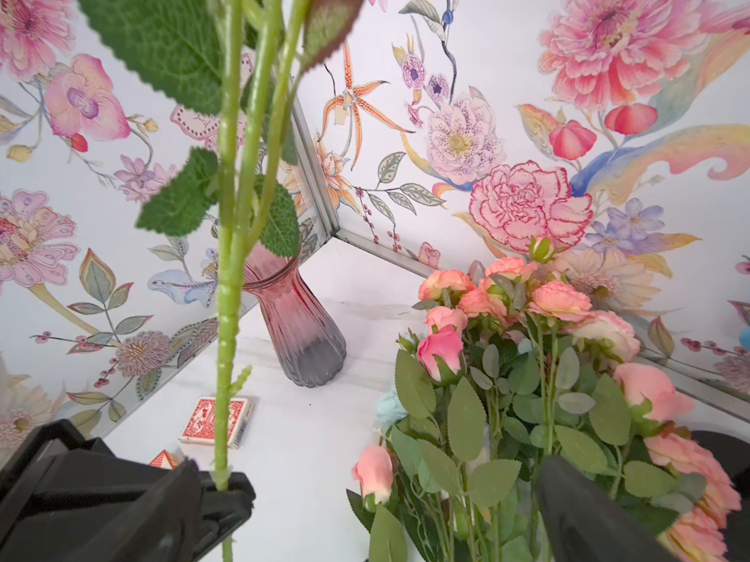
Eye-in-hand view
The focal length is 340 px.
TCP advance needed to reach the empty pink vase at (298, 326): 320 millimetres
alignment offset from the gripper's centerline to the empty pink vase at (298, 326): 95 millimetres left, 152 millimetres down
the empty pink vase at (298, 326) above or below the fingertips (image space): above
